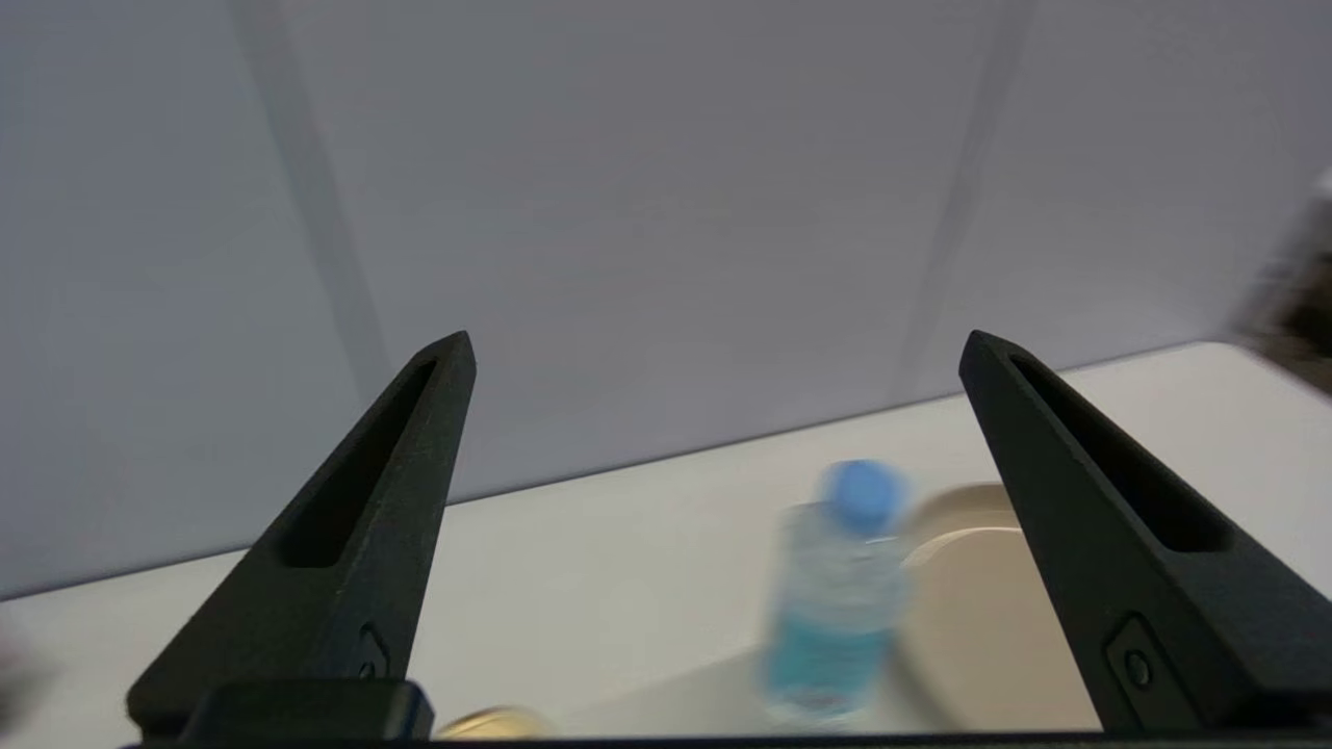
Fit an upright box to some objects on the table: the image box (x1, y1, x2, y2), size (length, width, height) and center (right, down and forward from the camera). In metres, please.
1. clear plastic bottle: [763, 461, 907, 726], [0.053, 0.040, 0.178], [0.079, 0.124, 0.331] m

